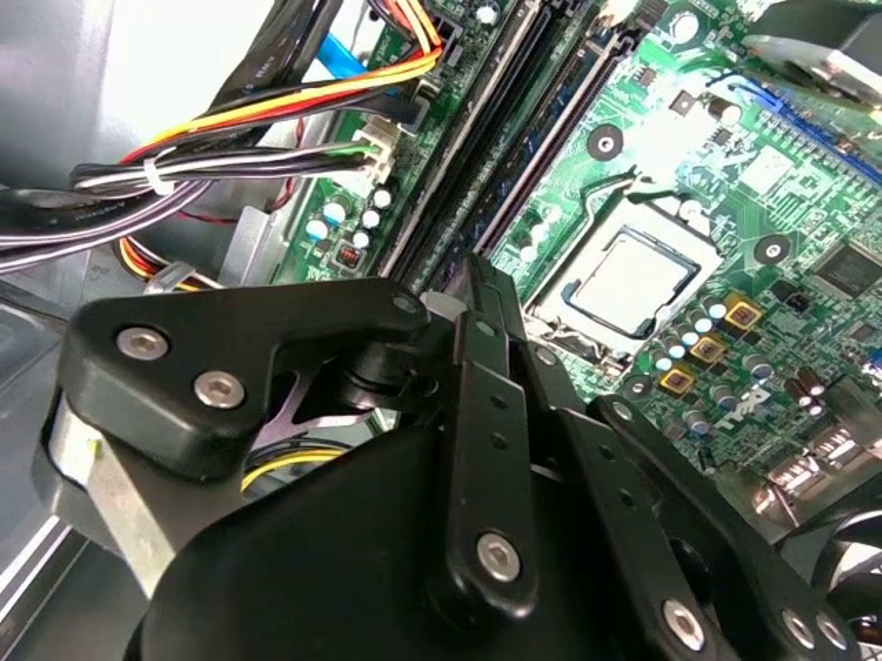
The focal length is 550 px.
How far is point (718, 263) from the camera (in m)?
0.20
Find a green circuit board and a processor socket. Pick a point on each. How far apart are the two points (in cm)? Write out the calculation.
Green circuit board: pixel (764, 182), depth ≈ 18.3 cm
Processor socket: pixel (638, 265), depth ≈ 19.8 cm
Offset across the image ≈ 4.6 cm
Depth offset = 19.8 - 18.3 = 1.5 cm
Total distance = √(offset across the image² + depth offset²) = √(4.6² + 1.5²) = 4.8 cm
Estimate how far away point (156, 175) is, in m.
0.14
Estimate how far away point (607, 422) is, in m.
0.12
